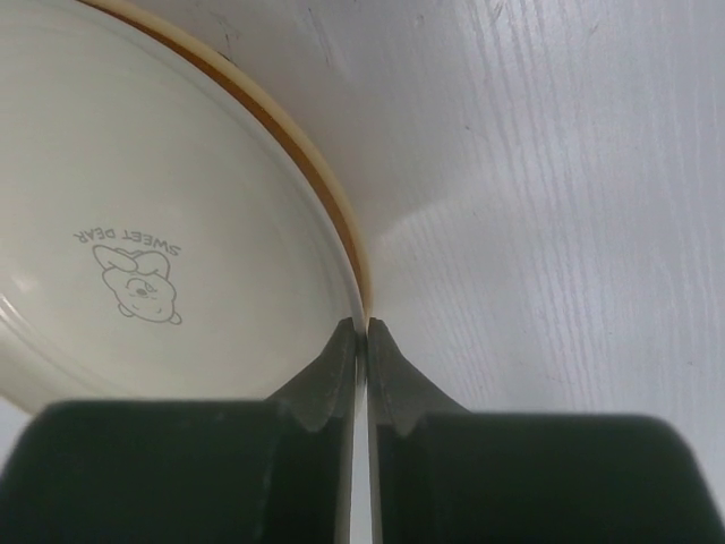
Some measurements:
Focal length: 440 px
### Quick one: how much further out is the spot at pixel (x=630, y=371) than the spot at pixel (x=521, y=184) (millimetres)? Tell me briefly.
The spot at pixel (x=630, y=371) is 49 mm farther back.

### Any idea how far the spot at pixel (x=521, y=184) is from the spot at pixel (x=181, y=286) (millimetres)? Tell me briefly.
About 137 mm.

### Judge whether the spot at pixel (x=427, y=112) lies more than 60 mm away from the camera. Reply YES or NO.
YES

